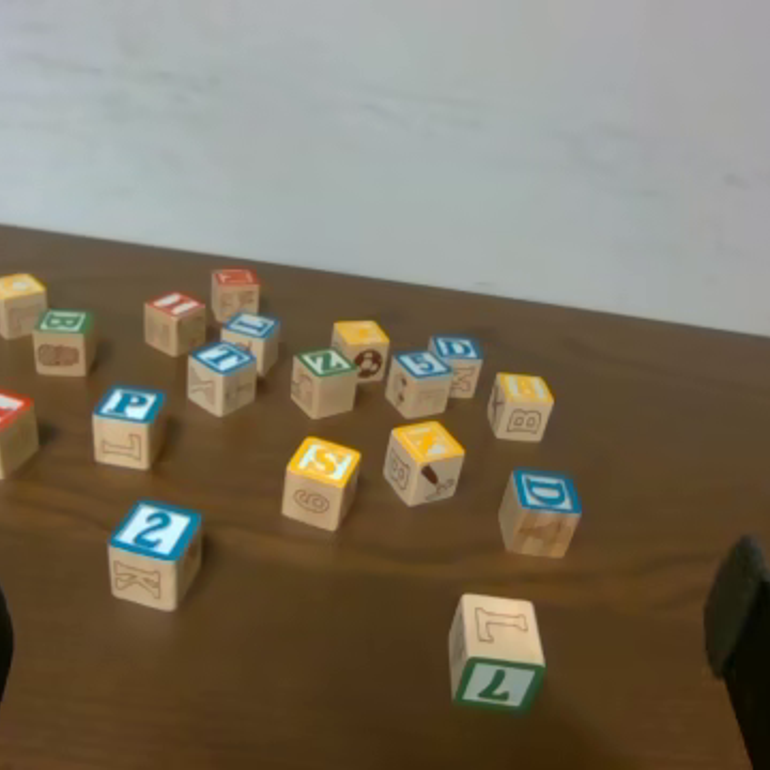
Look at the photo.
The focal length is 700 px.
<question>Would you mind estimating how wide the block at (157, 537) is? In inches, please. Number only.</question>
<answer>1.5</answer>
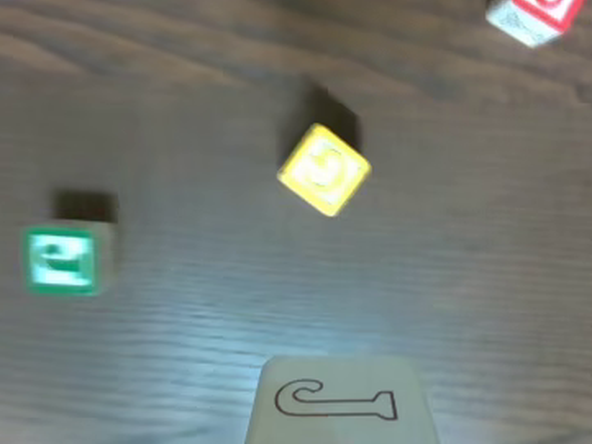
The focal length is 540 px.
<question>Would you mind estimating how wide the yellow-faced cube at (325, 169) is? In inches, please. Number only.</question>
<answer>1.2</answer>
